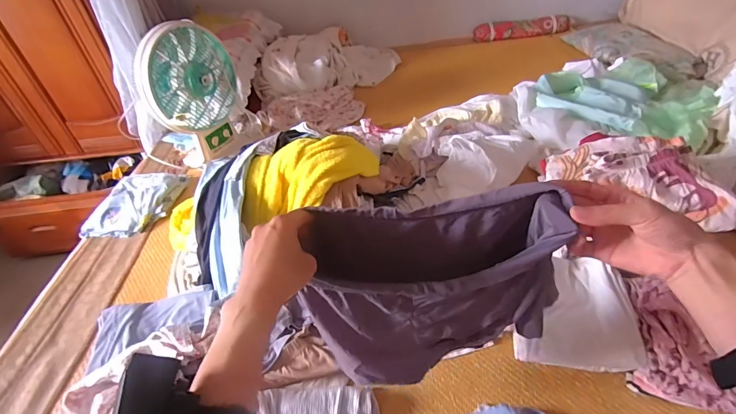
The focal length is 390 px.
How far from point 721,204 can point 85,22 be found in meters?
1.672

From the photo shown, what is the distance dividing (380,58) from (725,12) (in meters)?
1.138

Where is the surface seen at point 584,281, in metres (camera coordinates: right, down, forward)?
(0.386, 0.133, 0.697)

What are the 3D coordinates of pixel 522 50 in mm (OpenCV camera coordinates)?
(621, -625, 1570)

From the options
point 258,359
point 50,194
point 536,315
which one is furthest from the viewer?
point 50,194

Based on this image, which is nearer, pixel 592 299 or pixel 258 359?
pixel 258 359

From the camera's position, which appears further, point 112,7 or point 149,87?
point 112,7

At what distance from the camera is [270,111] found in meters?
1.397

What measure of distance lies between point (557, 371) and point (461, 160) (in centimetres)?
47.4

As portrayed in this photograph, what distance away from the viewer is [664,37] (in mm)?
1380

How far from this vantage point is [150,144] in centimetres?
134.8

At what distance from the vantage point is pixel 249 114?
53.12 inches

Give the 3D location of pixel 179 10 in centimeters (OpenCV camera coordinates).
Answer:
(-76.9, -80.2, 160.0)

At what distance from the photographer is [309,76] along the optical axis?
137.3 centimetres

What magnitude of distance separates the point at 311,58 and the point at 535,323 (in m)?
1.268

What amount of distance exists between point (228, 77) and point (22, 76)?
79.6cm

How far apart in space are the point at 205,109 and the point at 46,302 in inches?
24.35

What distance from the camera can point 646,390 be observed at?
0.582 m

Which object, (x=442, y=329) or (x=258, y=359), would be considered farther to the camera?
(x=442, y=329)

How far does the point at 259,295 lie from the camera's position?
1.044ft

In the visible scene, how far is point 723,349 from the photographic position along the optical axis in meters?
0.291

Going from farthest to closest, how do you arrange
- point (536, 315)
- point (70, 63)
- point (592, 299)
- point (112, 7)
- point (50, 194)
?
point (50, 194) → point (70, 63) → point (112, 7) → point (592, 299) → point (536, 315)

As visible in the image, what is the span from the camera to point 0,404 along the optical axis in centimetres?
67.9
